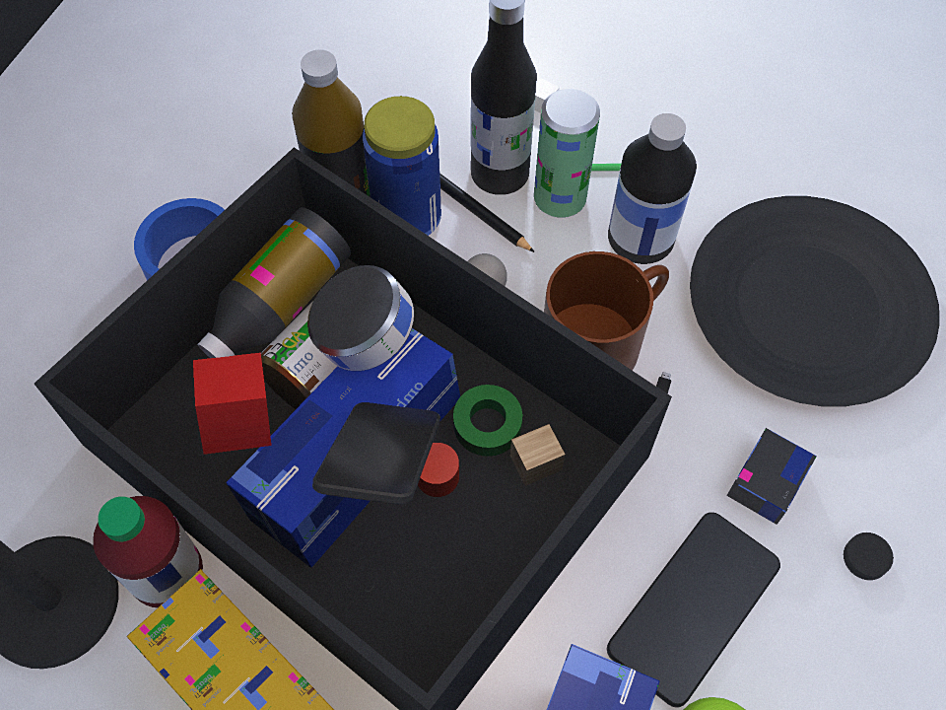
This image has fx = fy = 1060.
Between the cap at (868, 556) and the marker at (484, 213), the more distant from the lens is the marker.
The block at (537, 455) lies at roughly 89.6 cm from the camera.
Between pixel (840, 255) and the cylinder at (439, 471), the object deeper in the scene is pixel (840, 255).
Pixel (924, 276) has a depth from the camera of 100.4 cm.
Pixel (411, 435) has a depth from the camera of 81.4 cm.
